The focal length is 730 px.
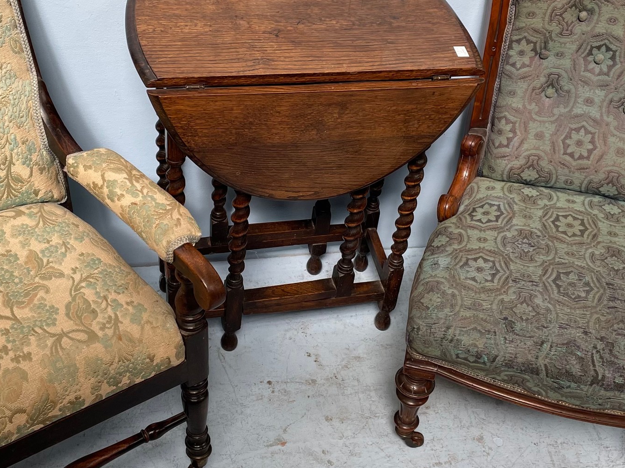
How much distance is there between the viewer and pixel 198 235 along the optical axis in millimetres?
1393

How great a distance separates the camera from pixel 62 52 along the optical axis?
5.84 feet

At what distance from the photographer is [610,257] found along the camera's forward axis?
179cm

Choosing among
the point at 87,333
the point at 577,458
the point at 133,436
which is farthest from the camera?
the point at 577,458

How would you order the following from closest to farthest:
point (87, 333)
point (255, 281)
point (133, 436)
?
point (87, 333) < point (133, 436) < point (255, 281)

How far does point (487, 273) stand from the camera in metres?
1.71

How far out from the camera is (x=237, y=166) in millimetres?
1588

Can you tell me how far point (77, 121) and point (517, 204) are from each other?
118 centimetres

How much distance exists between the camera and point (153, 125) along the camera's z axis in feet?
6.54

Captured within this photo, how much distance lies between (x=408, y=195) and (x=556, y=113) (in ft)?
1.40

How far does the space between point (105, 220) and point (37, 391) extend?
872 millimetres

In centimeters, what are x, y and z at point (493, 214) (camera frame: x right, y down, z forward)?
(44, -5, 185)

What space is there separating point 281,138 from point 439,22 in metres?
0.48

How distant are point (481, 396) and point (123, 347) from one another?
3.53 feet

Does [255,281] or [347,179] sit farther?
[255,281]

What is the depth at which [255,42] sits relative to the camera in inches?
61.2

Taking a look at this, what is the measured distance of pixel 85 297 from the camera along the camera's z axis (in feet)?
4.61

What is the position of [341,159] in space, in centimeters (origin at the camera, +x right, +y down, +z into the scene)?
(6, -17, 166)

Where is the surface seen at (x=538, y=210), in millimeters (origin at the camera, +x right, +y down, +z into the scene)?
(561, -62, 1888)

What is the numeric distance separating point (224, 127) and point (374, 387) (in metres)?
0.88

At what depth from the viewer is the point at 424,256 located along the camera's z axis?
178 centimetres

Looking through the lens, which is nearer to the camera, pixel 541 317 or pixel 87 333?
pixel 87 333

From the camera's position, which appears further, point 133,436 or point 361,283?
point 361,283
